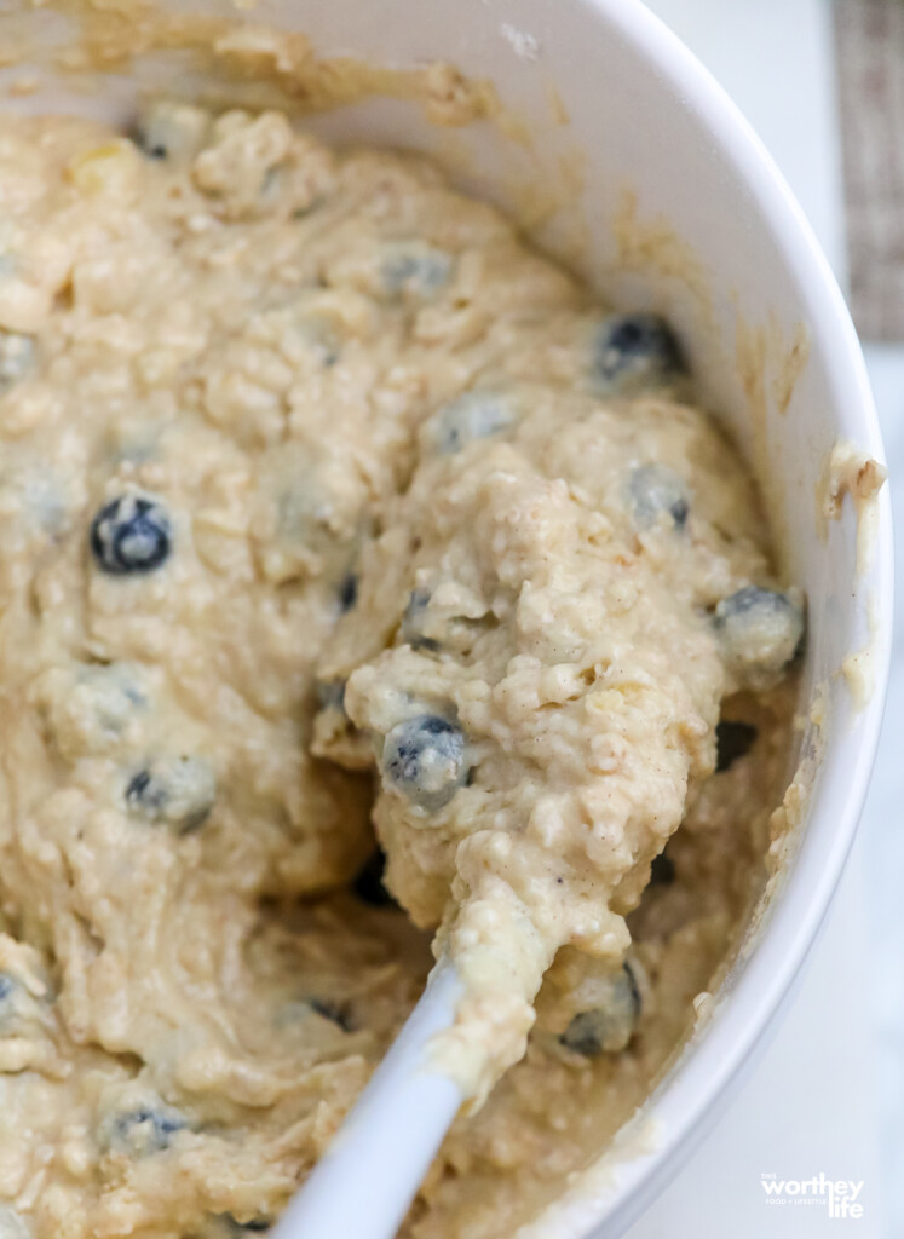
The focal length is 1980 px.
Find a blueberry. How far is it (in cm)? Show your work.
Location: (759, 634)
Edge pixels: (755, 585), (763, 687)
Span in the image = √((763 − 755)² + (687 − 585)²) = 102 px
Actual span ≈ 1.5 cm
Depth = focal length × actual span ÷ span in the image = 1980 × 1.5 ÷ 102 = 29.1 cm
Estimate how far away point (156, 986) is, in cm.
29.6
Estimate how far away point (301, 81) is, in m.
0.33
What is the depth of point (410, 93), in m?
0.33
